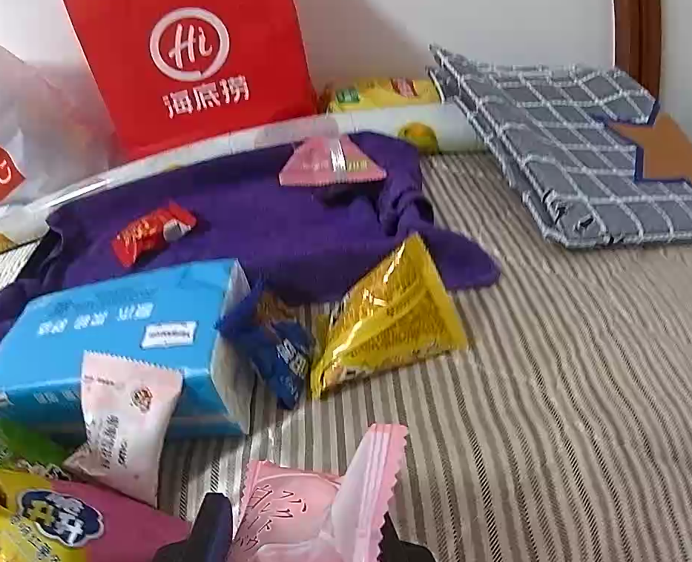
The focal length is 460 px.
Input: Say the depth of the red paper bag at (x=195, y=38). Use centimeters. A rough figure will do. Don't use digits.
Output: forty-one centimetres
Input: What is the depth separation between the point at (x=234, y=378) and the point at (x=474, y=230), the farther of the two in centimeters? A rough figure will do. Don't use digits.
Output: fourteen centimetres
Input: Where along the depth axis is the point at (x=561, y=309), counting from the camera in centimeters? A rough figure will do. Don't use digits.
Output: twenty-seven centimetres
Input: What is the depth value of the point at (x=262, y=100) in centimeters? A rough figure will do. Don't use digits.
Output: forty-six centimetres
